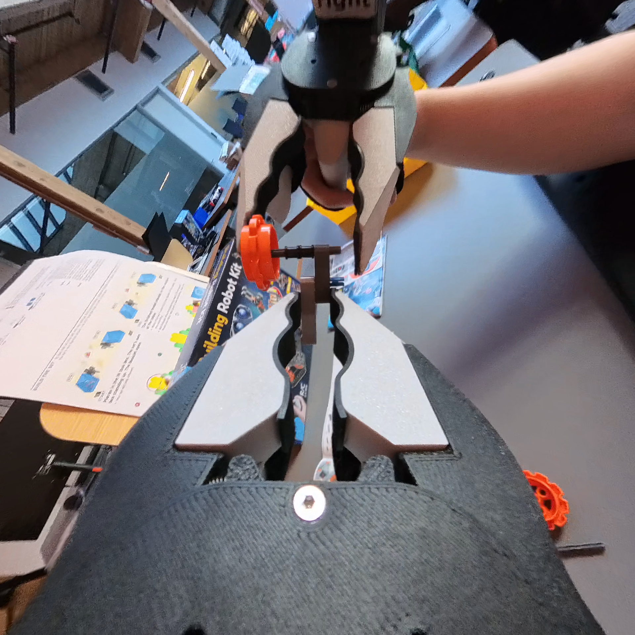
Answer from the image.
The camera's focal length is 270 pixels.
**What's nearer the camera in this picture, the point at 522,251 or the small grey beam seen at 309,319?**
The small grey beam seen at 309,319.

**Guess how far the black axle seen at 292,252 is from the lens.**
145 mm.

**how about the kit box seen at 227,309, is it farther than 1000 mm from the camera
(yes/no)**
No.

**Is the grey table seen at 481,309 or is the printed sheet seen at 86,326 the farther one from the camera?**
The printed sheet.

